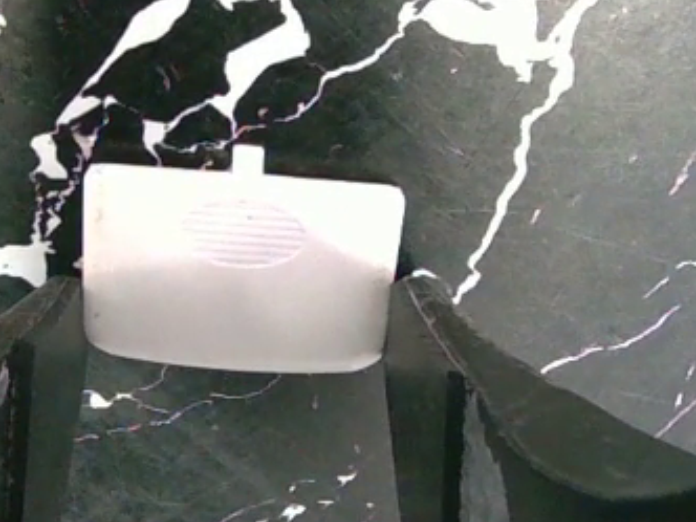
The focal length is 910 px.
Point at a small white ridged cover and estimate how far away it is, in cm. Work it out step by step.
Position in the image: (242, 271)
Edge pixels: (81, 247), (395, 268)
Size in pixels = √((395 - 81)² + (268 - 247)²) = 315 px
Actual size ≈ 4.9 cm
Distance = focal length × actual size / size in pixels = 910 × 4.9 / 315 = 14.2 cm
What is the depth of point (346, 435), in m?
0.167
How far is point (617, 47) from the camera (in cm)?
13.1
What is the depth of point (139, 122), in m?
0.137
